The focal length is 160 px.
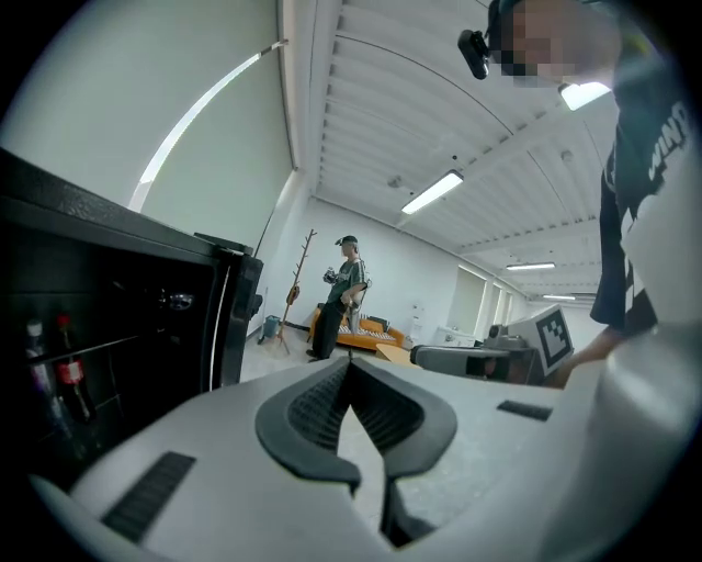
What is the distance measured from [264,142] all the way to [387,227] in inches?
118.90

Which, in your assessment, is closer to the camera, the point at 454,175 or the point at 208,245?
the point at 208,245

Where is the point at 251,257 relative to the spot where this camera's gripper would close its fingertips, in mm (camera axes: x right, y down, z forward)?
(-181, -87, 155)

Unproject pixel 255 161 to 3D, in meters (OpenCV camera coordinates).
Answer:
(-0.867, -1.043, 1.204)

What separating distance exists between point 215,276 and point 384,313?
142.76 inches

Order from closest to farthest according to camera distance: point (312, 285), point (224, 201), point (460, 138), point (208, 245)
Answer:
point (208, 245)
point (224, 201)
point (460, 138)
point (312, 285)

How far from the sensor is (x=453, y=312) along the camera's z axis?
163.21 inches

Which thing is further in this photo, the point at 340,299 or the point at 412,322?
the point at 412,322

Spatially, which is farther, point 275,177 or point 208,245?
point 275,177

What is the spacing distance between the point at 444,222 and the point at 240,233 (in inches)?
140.60

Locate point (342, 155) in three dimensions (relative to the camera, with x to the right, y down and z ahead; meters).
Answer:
(-0.114, -1.822, 2.159)

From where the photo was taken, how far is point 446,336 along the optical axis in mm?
2414

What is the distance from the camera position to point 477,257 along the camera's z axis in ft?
13.611

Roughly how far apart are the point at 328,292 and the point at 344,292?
4.905ft

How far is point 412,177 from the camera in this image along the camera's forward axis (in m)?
2.199

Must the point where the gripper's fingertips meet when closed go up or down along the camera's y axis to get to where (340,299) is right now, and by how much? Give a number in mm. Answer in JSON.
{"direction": "down", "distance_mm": 221}

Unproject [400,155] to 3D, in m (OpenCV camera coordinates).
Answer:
(0.671, -1.613, 1.862)

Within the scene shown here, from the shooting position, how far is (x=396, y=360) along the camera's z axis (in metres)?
1.703

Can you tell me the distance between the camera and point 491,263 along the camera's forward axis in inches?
163.56

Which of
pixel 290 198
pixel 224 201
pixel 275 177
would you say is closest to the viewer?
pixel 224 201

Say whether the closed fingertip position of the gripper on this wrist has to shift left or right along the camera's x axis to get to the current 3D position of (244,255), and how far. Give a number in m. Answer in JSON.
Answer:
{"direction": "left", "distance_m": 0.190}

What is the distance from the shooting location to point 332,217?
3425 mm

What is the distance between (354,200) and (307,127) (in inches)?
78.18

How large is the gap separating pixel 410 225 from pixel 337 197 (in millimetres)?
1813

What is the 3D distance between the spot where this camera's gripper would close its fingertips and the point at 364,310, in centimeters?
349.8

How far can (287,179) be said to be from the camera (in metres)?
2.189

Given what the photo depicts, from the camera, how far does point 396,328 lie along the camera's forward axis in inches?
144.56
